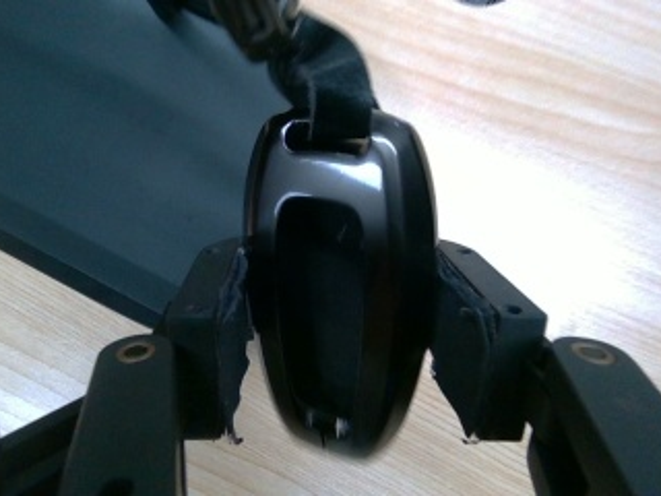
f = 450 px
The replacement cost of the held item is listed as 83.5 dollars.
distance camera the glossy black oval key fob located at column 337, row 280
Answer in meters. Return JSON. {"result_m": 0.086}
At what distance from the camera does the pale wooden counter located at column 579, row 156 appear, in meters? Return JSON. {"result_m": 0.230}
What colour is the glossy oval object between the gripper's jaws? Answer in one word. Black
Is the point at column 496, row 294 more distant from the camera than 0.1 m? Return JSON. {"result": false}
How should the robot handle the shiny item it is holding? Grip it gently but firmly by its sides so the smooth surface doesn't slip or get scratched.
Depth to the spot located at column 44, row 133, please. Answer in meters. Return JSON. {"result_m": 0.224}
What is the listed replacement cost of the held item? The listed replacement cost is 83.5 dollars.
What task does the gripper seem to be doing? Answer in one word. Grasping
